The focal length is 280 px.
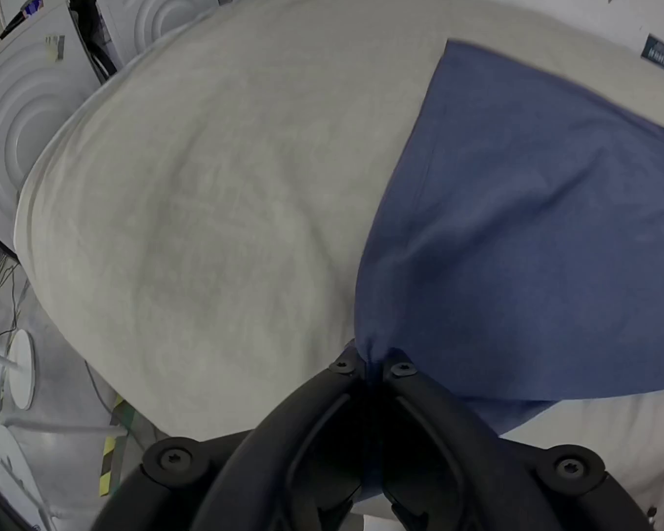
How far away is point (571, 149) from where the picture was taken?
0.17 metres

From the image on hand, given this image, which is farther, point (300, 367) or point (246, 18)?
point (246, 18)

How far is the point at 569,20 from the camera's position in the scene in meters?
0.44

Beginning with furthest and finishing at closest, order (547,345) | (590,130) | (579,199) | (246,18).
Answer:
1. (246,18)
2. (590,130)
3. (579,199)
4. (547,345)

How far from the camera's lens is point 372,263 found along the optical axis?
15.6cm

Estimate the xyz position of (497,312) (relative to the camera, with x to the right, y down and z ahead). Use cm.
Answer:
(9.0, 2.9, 13.4)

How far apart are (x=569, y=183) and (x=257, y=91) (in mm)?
326

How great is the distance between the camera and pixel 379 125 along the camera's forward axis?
21.2 cm

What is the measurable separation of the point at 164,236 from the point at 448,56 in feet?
1.20

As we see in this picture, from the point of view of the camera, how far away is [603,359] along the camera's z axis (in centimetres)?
10.6

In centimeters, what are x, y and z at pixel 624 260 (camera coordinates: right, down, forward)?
(21.3, 0.6, 12.7)

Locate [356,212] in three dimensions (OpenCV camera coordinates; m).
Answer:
(0.015, -0.034, 0.176)

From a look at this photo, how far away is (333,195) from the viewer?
185mm

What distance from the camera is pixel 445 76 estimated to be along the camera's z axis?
0.770 feet

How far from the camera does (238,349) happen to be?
5.92 inches

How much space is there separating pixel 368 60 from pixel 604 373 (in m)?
0.38

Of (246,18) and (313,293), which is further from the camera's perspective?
(246,18)

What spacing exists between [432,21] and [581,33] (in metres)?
0.61

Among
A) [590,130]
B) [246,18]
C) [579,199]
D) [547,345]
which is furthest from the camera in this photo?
[246,18]

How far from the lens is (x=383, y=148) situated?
19.8cm

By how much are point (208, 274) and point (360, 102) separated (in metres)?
0.20

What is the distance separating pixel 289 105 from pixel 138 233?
0.600 ft

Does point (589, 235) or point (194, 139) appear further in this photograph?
point (194, 139)
